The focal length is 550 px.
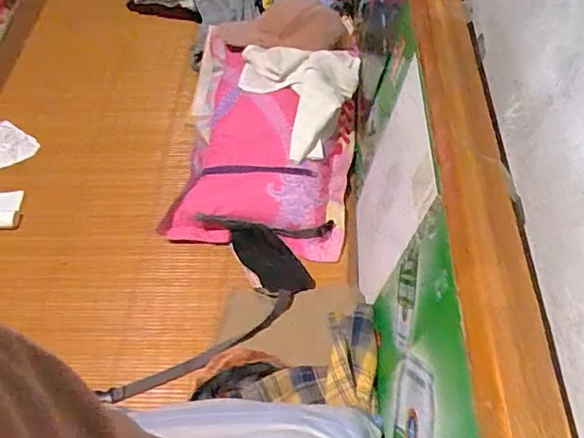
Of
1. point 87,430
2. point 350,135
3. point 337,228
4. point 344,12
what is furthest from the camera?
point 344,12

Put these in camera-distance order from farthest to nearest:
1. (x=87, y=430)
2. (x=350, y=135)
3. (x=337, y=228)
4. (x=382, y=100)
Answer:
1. (x=350, y=135)
2. (x=337, y=228)
3. (x=382, y=100)
4. (x=87, y=430)

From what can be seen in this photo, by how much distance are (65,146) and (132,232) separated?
323mm

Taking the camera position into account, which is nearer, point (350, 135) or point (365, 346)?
point (365, 346)

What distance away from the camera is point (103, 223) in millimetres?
1082

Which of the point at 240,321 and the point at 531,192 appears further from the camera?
the point at 240,321

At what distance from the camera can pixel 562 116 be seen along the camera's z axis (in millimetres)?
518

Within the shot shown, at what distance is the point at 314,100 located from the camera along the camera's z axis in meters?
1.077

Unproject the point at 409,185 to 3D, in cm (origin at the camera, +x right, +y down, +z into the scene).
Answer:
(18.3, -5.1, 84.5)

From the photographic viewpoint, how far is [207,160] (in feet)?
3.658

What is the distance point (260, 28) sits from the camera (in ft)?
3.645

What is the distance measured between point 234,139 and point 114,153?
288mm

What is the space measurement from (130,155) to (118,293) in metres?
0.334

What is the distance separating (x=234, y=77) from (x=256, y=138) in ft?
0.638

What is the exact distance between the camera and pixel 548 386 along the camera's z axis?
1.407 feet

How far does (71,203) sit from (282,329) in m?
0.548

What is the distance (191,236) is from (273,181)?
0.187 m

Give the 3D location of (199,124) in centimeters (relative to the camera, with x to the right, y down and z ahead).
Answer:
(-19.4, -19.8, 114.7)

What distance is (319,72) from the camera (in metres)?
1.095

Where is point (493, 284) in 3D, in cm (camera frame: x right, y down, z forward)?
(18.5, 6.0, 49.8)

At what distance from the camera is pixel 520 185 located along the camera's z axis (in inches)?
24.74

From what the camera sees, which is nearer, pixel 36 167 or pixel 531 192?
pixel 531 192

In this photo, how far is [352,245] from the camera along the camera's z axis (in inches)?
39.14
